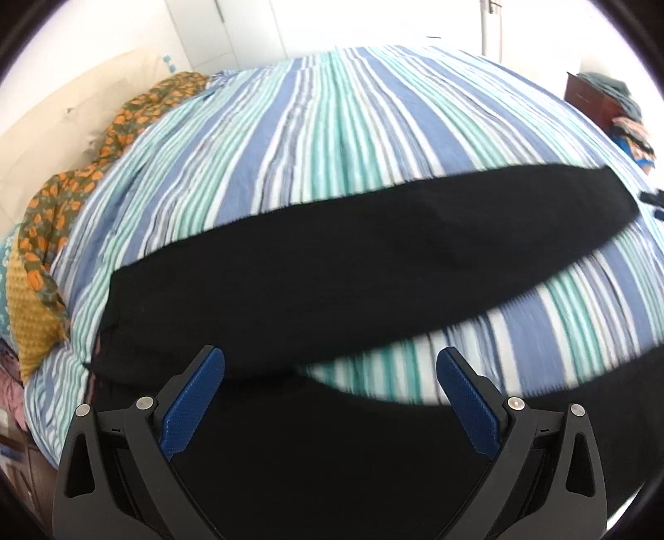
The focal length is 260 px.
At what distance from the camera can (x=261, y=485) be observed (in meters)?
0.140

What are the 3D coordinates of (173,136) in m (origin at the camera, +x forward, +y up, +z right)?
(0.578, 0.415, -0.467)

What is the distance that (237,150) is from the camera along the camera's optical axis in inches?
17.33

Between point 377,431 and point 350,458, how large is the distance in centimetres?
2.8

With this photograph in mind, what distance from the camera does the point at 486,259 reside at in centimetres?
21.7

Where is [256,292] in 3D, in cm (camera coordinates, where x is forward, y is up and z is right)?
(24.1, -1.7, -7.1)

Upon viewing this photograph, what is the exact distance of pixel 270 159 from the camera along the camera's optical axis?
39.4 centimetres

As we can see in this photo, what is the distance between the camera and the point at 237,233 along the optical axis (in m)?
0.302

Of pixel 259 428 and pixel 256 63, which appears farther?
pixel 256 63

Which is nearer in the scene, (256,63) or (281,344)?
(281,344)

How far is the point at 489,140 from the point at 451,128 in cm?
7.0

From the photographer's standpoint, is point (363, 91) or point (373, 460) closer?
point (373, 460)

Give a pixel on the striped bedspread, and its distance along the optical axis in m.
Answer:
[332,125], 0.424 m

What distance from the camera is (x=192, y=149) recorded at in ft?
1.645

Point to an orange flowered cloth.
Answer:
(54, 216)

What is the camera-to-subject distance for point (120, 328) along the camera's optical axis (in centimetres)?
24.3

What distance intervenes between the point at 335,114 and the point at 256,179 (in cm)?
23.7

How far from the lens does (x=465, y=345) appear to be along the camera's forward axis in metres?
0.188

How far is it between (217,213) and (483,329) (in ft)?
1.184
